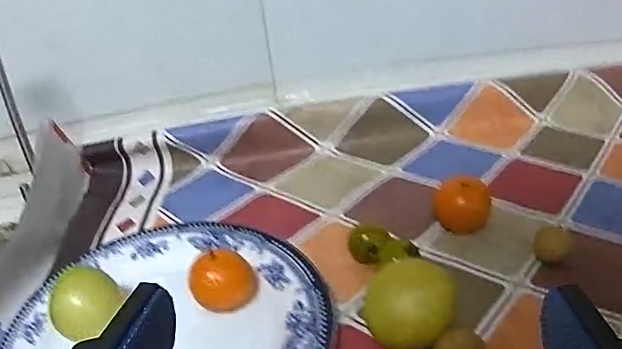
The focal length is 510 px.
Operator: Give the depth of the green fruit @ (406, 310) relative to the camera. [inches]
Robot: 9.7
Operator: Determine the physical width of the green fruit @ (406, 310). [inches]
Robot: 1.9
